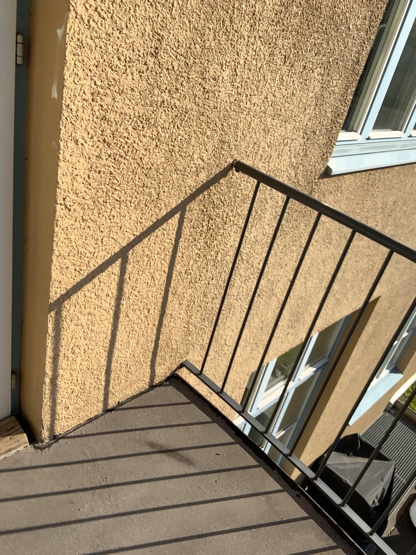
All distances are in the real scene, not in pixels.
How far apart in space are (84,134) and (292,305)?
1.98m

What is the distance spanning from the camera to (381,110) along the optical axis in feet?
8.42

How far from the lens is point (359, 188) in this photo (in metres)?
2.52

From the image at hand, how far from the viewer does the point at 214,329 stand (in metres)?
2.21

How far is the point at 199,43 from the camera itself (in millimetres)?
1297

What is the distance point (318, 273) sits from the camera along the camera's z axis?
269cm

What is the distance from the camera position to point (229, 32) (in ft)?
4.45

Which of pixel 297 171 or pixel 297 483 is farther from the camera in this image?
pixel 297 171

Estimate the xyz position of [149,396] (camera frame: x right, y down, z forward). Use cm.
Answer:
(-26, 52, 200)

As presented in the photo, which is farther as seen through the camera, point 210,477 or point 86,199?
point 210,477

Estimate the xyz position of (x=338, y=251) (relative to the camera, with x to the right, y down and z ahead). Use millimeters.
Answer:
(743, -141, 2672)

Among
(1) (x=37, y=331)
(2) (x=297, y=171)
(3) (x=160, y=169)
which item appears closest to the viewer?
(3) (x=160, y=169)

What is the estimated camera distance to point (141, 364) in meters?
1.92

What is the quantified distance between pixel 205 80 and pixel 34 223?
66cm

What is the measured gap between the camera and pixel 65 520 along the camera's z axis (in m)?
1.49

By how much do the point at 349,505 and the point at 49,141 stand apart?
5.14 feet

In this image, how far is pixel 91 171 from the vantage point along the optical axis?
126 centimetres

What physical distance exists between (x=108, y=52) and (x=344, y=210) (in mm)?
1630

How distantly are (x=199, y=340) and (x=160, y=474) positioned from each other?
0.65 m

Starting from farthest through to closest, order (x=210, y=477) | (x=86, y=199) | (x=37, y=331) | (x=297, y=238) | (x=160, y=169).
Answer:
(x=297, y=238), (x=210, y=477), (x=37, y=331), (x=160, y=169), (x=86, y=199)

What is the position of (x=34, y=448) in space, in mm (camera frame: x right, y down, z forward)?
(-634, 628, 1688)

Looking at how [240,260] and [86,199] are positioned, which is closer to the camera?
[86,199]

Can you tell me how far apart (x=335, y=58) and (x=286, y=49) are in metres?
0.34
